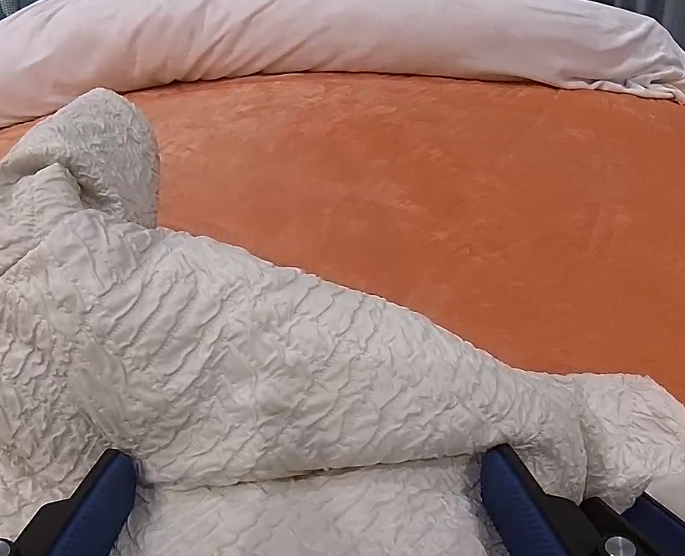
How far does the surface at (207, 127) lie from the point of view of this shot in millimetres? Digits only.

480

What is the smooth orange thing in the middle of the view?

An orange fabric surface, like a bed sheet

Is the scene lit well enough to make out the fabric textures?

Yes, it's well lit

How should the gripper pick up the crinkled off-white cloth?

Pinch a fold or edge and lift gently

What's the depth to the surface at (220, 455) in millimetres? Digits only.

105

